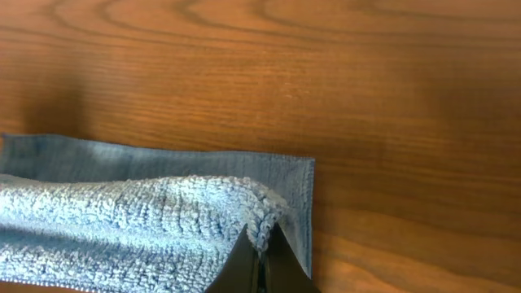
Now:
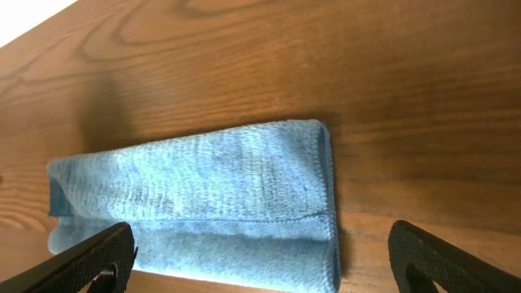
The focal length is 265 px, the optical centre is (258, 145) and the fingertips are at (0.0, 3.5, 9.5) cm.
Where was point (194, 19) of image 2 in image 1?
[193, 23]
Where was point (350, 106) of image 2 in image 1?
[320, 139]
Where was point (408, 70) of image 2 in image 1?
[369, 122]
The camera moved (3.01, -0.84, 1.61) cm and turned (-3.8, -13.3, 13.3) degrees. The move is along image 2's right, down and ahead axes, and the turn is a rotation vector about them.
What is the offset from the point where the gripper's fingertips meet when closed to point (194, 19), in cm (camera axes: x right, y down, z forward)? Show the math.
Match in image 1: (193, 23)
Lens distortion: small
Corrected for the turn = (193, 23) rotated by (3.8, 13.3, -13.3) degrees = (226, 18)
Shift in x = 226 − 194 = 32 px
Pixels from centre = 226 − 258 = -32 px
Depth = (focal length × move right − pixels from centre × move ahead) ÷ shift = (265 × 3.01 − (-32) × 1.61) ÷ 32 = (797.65 − (-51.52)) ÷ 32 = 849.17 ÷ 32 = 26.5 cm
Right of the camera ≈ -6.4 cm
Down from the camera ≈ -12.8 cm
From the fingertips = (right, down, depth) − fingertips = (-6.4, -12.8, 26.5) − (0.0, 3.5, 9.5) = (-6.4, -16.3, 17.0) cm
Would closing now pinch that exact spot? no
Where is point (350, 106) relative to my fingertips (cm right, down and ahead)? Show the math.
Match in image 1: (320, 139)
Lens distortion: small
Corrected for the turn = (320, 139) rotated by (3.8, 13.3, -13.3) degrees = (384, 97)
Shift in x = 384 − 350 = 34 px
Pixels from centre = 384 − 258 = 126 px
Depth = (focal length × move right − pixels from centre × move ahead) ÷ shift = (265 × 3.01 − 126 × 1.61) ÷ 34 = (797.65 − 202.86) ÷ 34 = 594.79 ÷ 34 = 17.5 cm
Right of the camera = (x − centre x) × depth ÷ focal length = (350 − 258) × 17.5 ÷ 265 = 6.1 cm
Down from the camera = (y − centre y) × depth ÷ focal length = (106 − 145) × 17.5 ÷ 265 = -2.6 cm
From the fingertips = (right, down, depth) − fingertips = (6.1, -2.6, 17.5) − (0.0, 3.5, 9.5) = (6.1, -6.1, 8.0) cm
Would closing now pinch that exact spot? no
